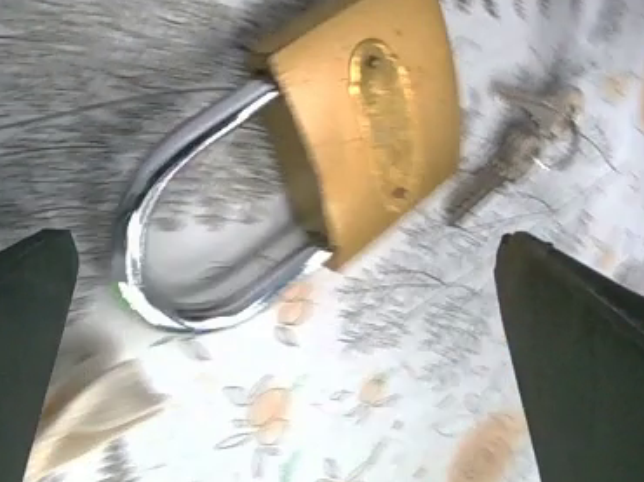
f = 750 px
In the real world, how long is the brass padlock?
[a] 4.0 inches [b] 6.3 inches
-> [a]
